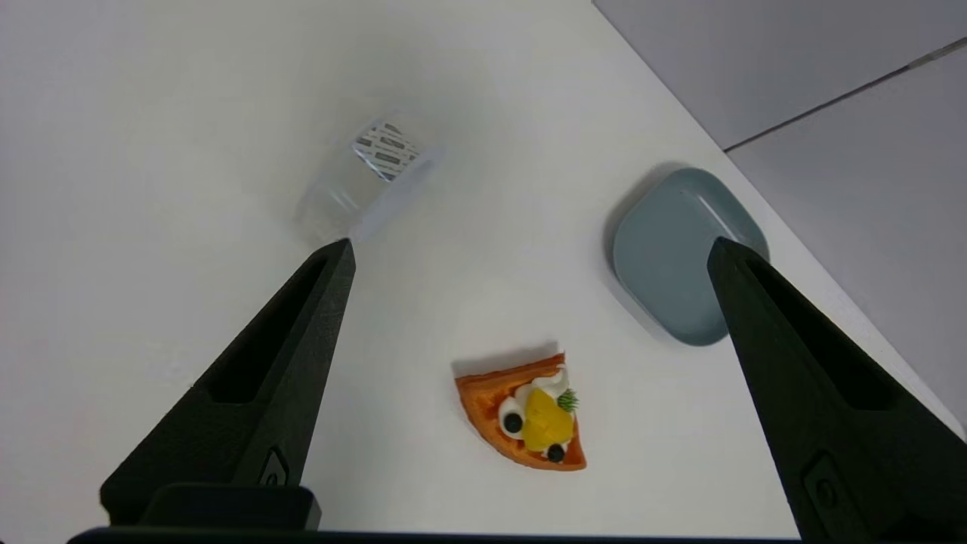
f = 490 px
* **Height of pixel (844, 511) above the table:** 314 millimeters.
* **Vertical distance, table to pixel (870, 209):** 80 millimeters.
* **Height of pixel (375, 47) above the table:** 0 millimeters.
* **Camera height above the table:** 371 millimeters.
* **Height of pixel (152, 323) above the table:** 0 millimeters.
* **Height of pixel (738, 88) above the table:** 59 millimeters.
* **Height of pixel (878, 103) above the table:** 135 millimeters.
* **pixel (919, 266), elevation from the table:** 81 millimeters.
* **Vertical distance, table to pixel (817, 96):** 107 millimeters.
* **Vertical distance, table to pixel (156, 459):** 296 millimeters.
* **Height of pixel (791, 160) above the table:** 52 millimeters.
